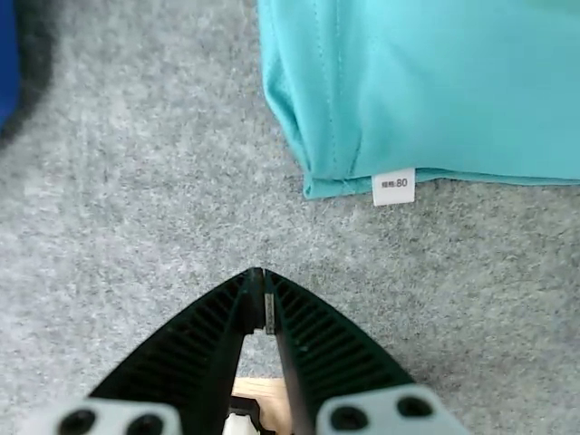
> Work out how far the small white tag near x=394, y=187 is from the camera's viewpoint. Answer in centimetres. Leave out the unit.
15.0
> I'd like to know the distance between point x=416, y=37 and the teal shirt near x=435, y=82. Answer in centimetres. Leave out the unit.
1.5
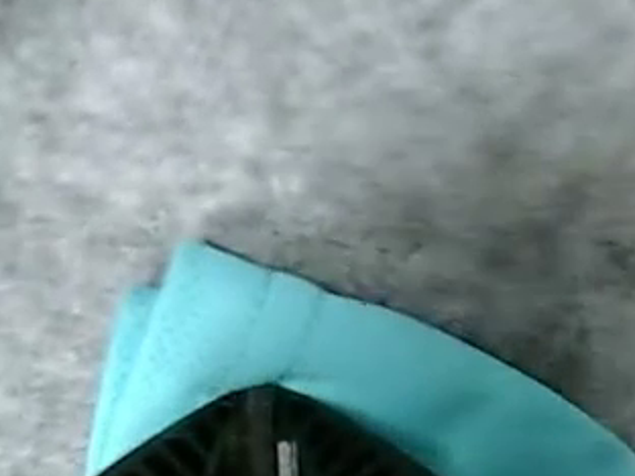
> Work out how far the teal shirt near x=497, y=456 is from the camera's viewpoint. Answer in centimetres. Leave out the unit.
12.3
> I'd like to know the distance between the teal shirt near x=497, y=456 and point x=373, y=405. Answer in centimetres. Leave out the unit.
1.8
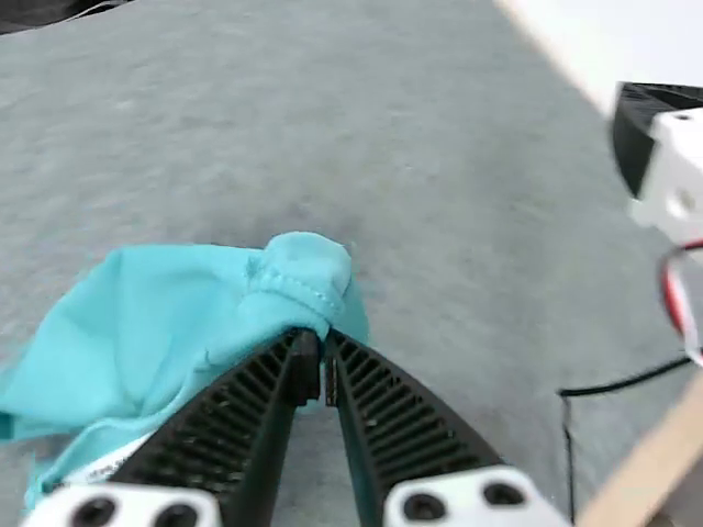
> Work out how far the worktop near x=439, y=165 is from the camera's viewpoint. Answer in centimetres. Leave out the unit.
51.5
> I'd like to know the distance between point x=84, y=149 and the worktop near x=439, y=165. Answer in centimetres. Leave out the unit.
33.7
